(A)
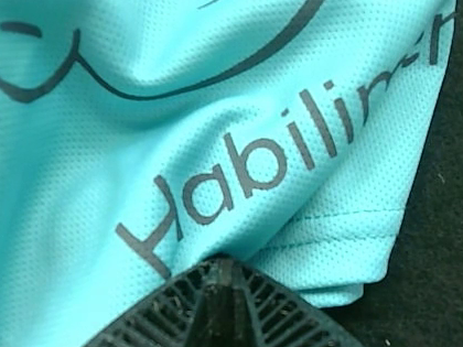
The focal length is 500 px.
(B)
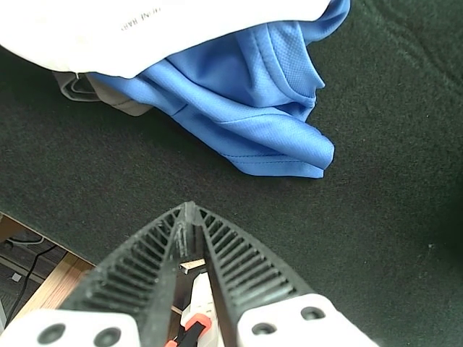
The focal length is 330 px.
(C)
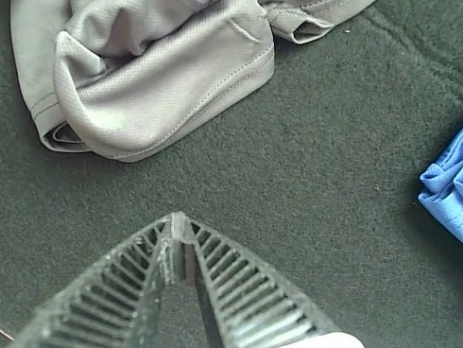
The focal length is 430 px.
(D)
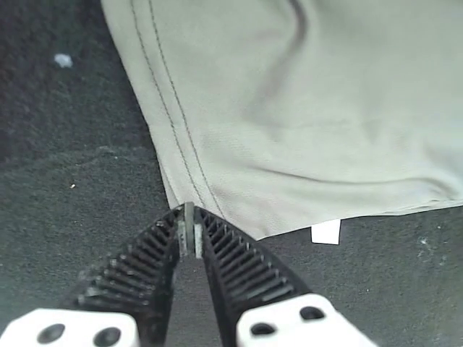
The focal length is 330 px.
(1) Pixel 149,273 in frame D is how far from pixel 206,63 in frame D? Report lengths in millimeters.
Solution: 108 millimetres.
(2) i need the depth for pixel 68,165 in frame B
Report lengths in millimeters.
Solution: 280 millimetres.
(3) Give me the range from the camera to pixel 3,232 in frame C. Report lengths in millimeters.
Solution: 266 millimetres.
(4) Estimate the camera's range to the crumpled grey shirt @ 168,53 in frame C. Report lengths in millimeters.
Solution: 201 millimetres.
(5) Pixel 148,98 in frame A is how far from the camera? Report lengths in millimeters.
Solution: 130 millimetres.
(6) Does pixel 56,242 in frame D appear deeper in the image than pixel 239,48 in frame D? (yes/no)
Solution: Yes.
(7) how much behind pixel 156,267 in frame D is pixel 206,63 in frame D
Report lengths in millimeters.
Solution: 66 millimetres.
